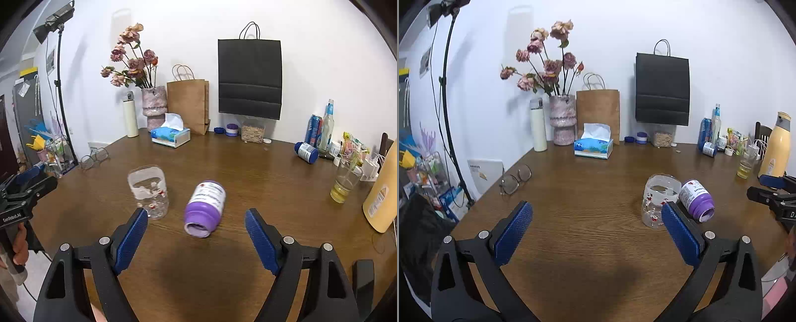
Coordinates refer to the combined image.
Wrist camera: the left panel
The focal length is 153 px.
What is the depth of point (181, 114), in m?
0.725
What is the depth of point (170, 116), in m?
0.620
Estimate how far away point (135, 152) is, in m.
0.575
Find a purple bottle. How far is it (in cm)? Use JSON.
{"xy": [205, 208], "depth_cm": 23.9}
